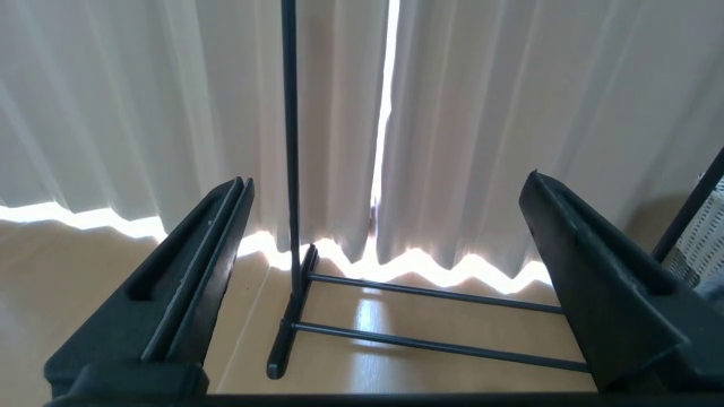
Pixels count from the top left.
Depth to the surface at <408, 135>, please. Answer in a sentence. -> It's about 0.846 meters away.
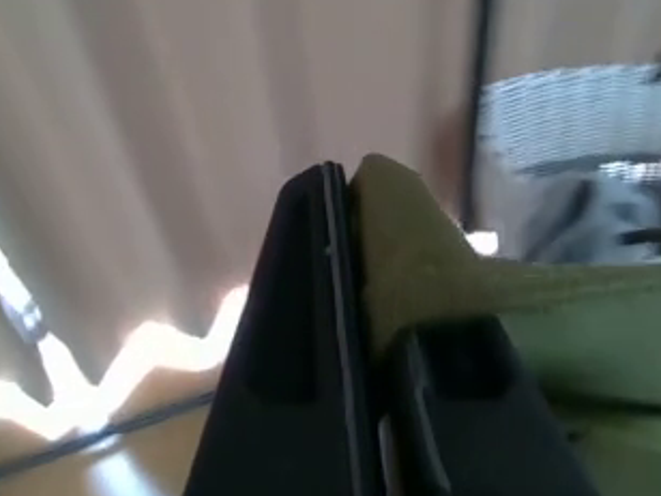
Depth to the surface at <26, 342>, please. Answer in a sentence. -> It's about 0.997 meters away.
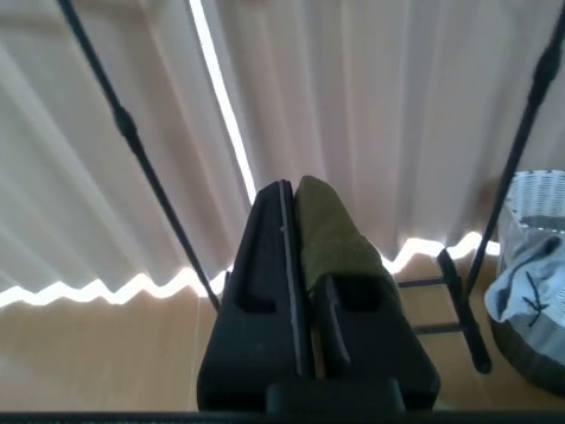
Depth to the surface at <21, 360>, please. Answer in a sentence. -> It's about 1.320 meters away.
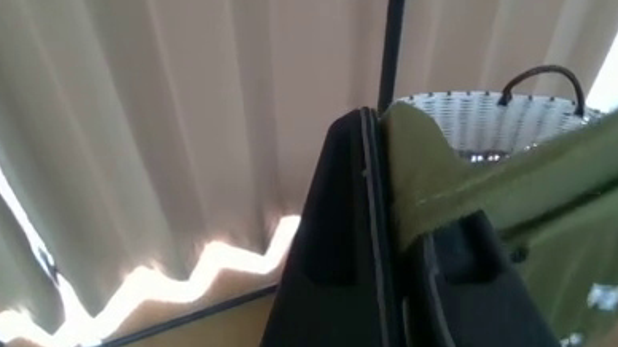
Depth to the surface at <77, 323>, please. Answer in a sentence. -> It's about 1.113 meters away.
